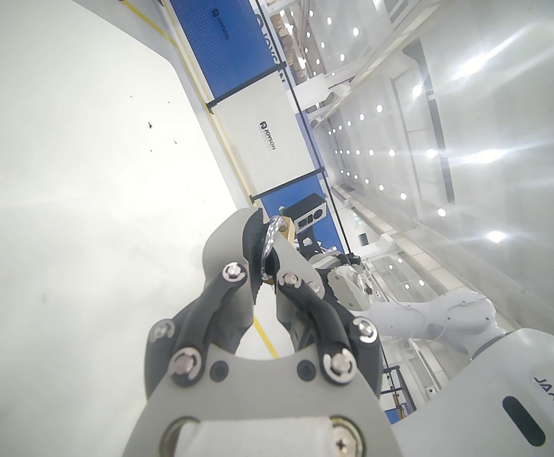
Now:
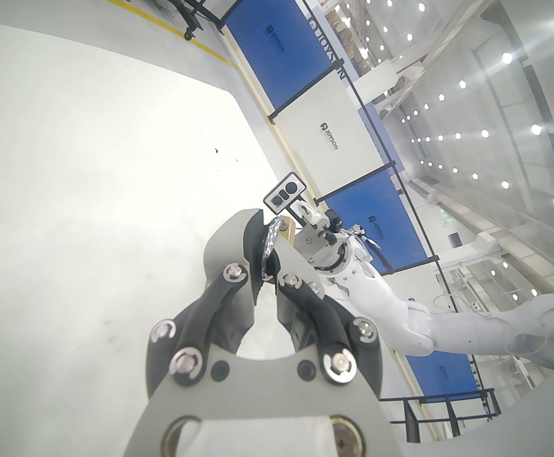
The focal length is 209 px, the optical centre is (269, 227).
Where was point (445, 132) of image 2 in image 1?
[361, 148]
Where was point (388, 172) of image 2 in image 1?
[317, 176]
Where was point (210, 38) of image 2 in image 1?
[147, 5]
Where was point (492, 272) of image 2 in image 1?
[390, 266]
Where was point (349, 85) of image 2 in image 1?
[289, 89]
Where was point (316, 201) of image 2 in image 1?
[251, 198]
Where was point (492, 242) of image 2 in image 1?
[391, 242]
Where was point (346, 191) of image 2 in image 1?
[280, 191]
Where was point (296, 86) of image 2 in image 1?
[237, 78]
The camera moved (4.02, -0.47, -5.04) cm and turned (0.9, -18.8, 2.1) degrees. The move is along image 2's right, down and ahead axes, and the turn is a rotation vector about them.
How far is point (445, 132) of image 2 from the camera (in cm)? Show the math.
Match in image 1: (361, 148)
Lens distortion: too large to triangulate
Depth ~ 476.7 cm
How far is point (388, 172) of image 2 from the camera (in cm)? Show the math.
Match in image 1: (317, 176)
Lens distortion: small
With the camera's turn undone = (317, 176) rotated by (-0.9, 18.8, -2.1) degrees = (396, 169)
Disparity in x = 396 - 388 = 8 px, too small to triangulate
Depth ~ 267.2 cm
